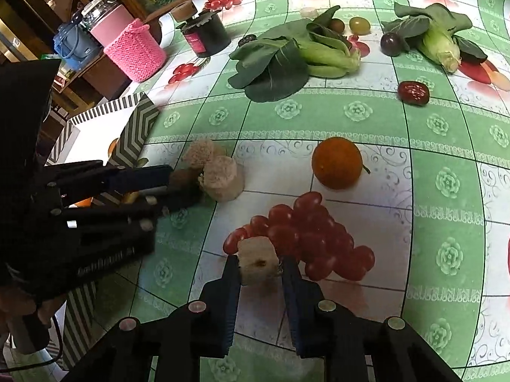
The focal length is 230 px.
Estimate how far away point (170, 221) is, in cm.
18.0
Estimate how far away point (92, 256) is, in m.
0.081
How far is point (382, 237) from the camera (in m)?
0.122
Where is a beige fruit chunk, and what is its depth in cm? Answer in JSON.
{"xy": [258, 262], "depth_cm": 11.1}
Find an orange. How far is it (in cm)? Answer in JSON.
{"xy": [336, 158], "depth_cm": 12.2}
